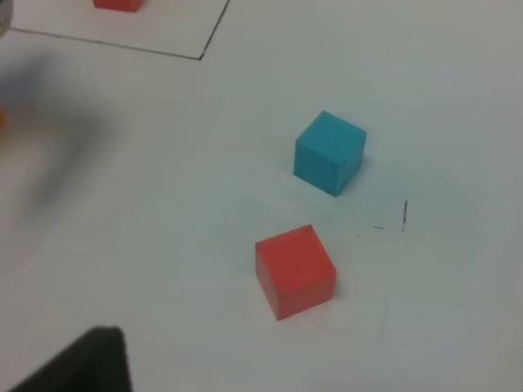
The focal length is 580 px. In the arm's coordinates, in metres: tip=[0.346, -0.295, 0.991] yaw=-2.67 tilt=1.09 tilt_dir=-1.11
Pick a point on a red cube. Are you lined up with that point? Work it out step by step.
Red cube: pixel (295, 270)
Where the gripper would land if lowered straight down: below the image
Error right in the image ≈ 0.003 m
Error up in the image ≈ 0.141 m
Image right, in the arm's axes = (cos(yaw), sin(yaw)) = (cos(-2.67), sin(-2.67)) = (-0.891, -0.454)
Image up, in the arm's axes = (-sin(yaw), cos(yaw)) = (0.454, -0.891)
Move = error right · image right + error up · image up = 0.003 · (-0.891, -0.454) + 0.141 · (0.454, -0.891) = (0.061, -0.127) m
New position = tip + move = (0.346, -0.295) + (0.061, -0.127) = (0.407, -0.422) m
Length of the move = √(0.061² + (-0.127)²) = 0.141 m
Lined up (within 0.02 m)? 0.141 ≥ 0.02, so no
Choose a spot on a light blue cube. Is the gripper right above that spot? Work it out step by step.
Light blue cube: pixel (329, 152)
Where the gripper would land if lowered straight down: below the image
Error right in the image ≈ 0.029 m
Error up in the image ≈ 0.237 m
Image right, in the arm's axes = (cos(yaw), sin(yaw)) = (cos(-2.67), sin(-2.67)) = (-0.891, -0.454)
Image up, in the arm's axes = (-sin(yaw), cos(yaw)) = (0.454, -0.891)
Move = error right · image right + error up · image up = 0.029 · (-0.891, -0.454) + 0.237 · (0.454, -0.891) = (0.082, -0.224) m
New position = tip + move = (0.346, -0.295) + (0.082, -0.224) = (0.428, -0.519) m
Length of the move = √(0.082² + (-0.224)²) = 0.239 m
Lined up (within 0.02 m)? 0.239 ≥ 0.02, so no
